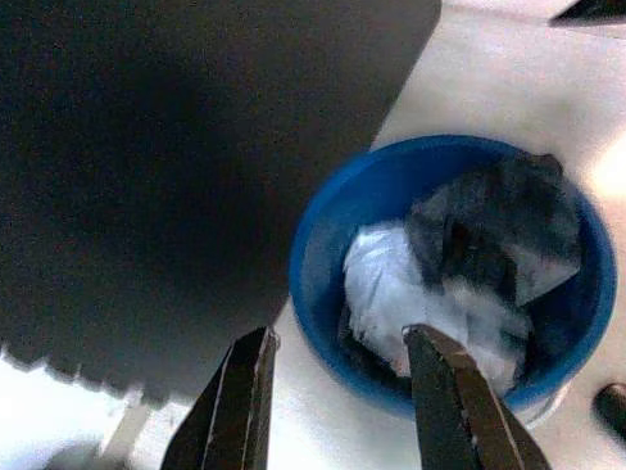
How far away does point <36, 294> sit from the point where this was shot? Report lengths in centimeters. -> 33.6
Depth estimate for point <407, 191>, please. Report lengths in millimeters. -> 600
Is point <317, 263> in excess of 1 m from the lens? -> no
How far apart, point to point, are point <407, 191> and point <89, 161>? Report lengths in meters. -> 0.364
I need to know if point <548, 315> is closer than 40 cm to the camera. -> no
